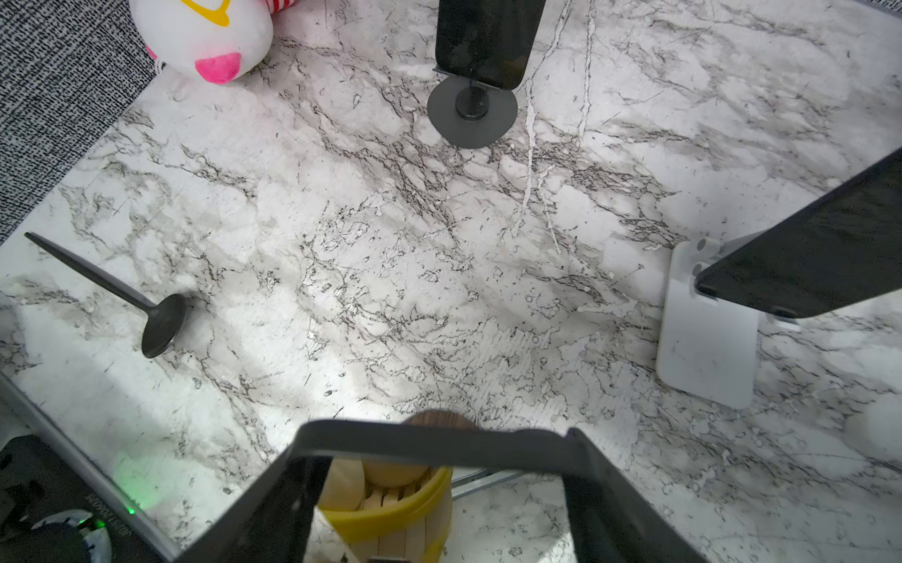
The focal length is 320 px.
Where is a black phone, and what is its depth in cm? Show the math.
Pixel: (486, 30)
Endpoints: (437, 39), (532, 45)
Size in pixels = √((532 − 437)² + (45 − 39)²) = 95 px
True size ≈ 7.1 cm
Depth = focal length × true size ÷ size in pixels = 320 × 7.1 ÷ 95 = 23.9 cm
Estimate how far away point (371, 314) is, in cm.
26.3
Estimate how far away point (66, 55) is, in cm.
32.6
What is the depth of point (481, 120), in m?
0.30
